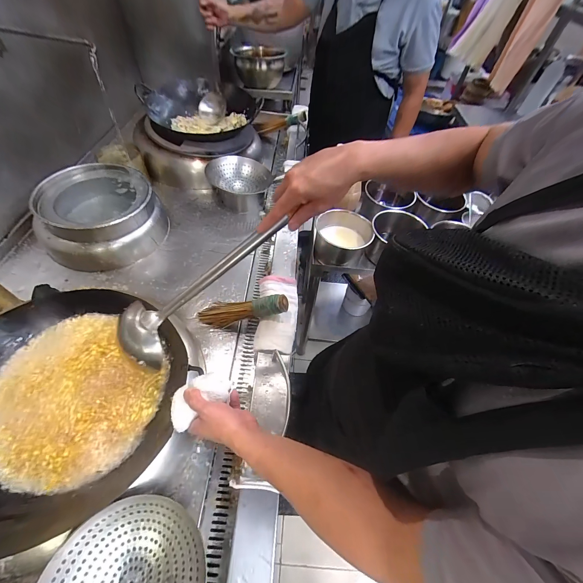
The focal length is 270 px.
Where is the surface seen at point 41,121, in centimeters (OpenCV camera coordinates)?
(-97.0, -65.9, 103.3)

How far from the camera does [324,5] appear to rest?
0.951m

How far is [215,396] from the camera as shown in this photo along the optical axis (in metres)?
0.456

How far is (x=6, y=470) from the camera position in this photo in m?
0.464

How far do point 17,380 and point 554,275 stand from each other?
0.847 metres

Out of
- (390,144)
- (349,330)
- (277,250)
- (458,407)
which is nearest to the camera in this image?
(458,407)

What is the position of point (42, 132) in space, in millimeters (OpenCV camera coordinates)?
(-1004, -640, 1073)

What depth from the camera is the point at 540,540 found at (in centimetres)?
15.4

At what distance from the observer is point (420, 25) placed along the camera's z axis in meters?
0.878

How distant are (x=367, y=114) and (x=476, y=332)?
1152 mm

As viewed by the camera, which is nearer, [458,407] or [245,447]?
[458,407]

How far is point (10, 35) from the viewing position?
0.761 metres

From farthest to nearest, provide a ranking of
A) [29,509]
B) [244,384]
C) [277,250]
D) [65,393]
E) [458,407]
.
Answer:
[277,250] → [244,384] → [65,393] → [29,509] → [458,407]

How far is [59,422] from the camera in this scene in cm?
50.7

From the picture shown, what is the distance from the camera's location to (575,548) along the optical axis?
0.139 metres

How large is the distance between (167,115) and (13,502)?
1367 mm

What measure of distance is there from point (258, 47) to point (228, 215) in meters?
1.286

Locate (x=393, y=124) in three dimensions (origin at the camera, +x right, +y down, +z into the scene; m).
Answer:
(0.454, -0.742, 1.184)

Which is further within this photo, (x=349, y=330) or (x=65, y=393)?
(x=349, y=330)

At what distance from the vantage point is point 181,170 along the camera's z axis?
3.645 ft

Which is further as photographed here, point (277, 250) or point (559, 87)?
point (559, 87)

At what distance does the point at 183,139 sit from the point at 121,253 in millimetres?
526

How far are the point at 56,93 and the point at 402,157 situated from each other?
4.297 feet
